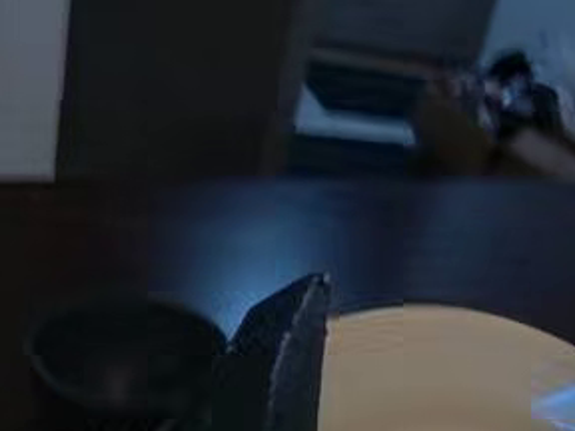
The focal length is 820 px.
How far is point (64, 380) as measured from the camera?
0.412 metres

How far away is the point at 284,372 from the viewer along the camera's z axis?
86mm

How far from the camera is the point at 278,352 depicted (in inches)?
3.40

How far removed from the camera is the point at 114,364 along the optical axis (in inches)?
16.58

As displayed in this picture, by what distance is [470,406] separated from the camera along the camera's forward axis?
23.1cm

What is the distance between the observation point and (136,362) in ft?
1.377
